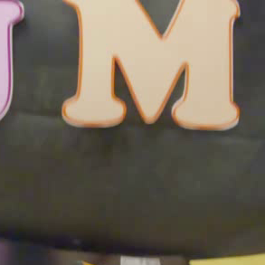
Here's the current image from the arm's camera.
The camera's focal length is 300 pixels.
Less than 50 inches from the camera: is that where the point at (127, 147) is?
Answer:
Yes.
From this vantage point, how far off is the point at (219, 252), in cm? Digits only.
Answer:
66.8
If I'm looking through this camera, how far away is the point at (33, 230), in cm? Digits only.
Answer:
66.2
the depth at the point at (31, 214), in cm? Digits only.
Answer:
65.5
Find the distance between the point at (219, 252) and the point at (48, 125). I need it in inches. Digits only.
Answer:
21.5
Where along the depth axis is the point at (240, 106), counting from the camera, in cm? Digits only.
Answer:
67.3
